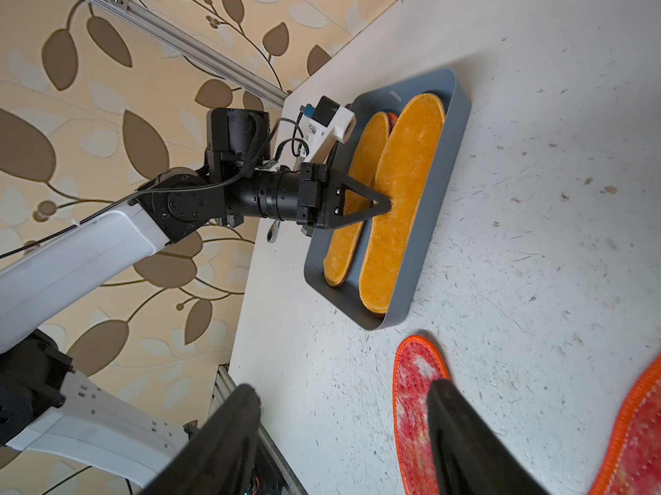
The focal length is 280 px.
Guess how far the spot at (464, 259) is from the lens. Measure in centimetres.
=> 26.1 cm
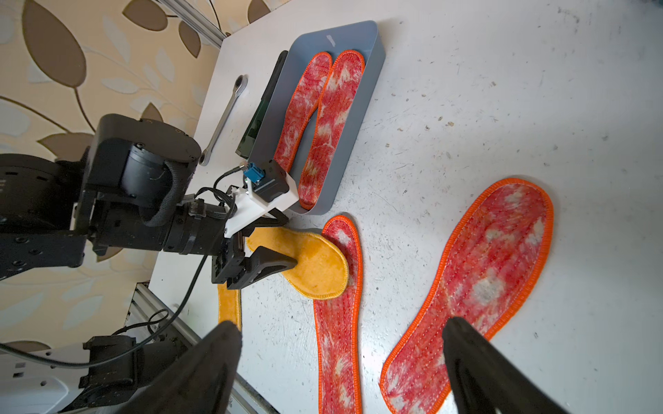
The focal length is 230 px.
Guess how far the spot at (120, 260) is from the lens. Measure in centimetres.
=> 62.1 cm
